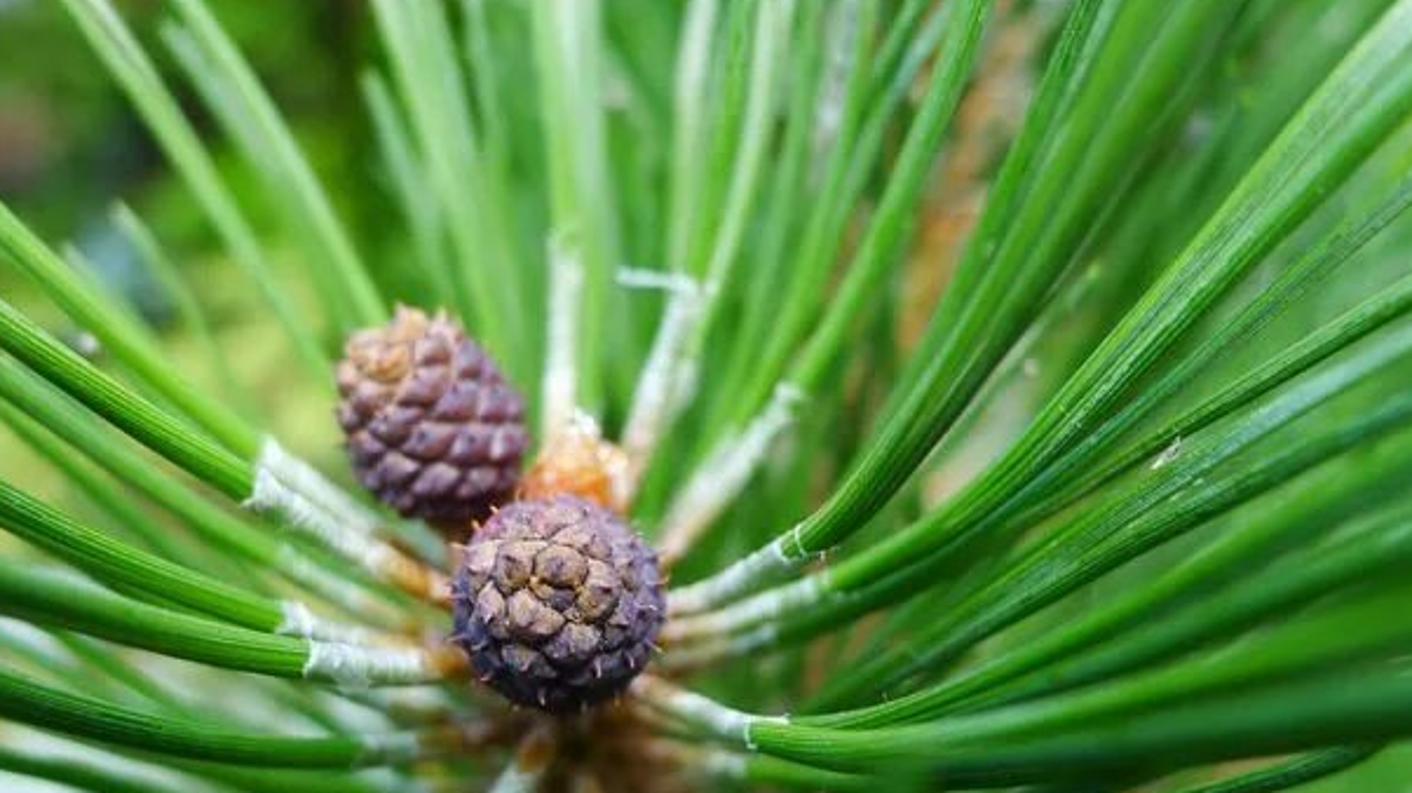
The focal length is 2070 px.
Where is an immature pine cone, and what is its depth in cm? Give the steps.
Location: (430, 418)
Edge pixels: (376, 327), (484, 517)
Apparent span = √((484 − 376)² + (517 − 327)²) = 219 px
True span ≈ 1.4 cm
Depth = focal length × true span / apparent span = 2070 × 1.4 / 219 = 13.2 cm
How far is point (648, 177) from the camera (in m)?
0.172
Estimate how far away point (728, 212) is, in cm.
13.8
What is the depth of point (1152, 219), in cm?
14.1
